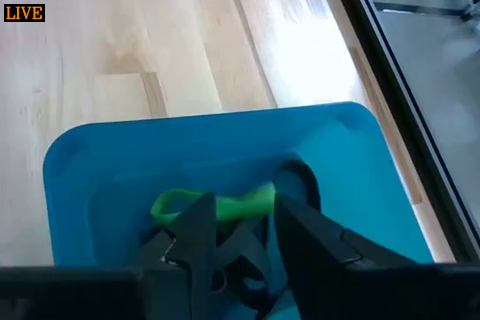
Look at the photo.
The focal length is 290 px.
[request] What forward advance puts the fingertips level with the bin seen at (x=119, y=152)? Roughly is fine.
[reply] 0.04 m
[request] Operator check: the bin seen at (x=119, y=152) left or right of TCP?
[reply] left
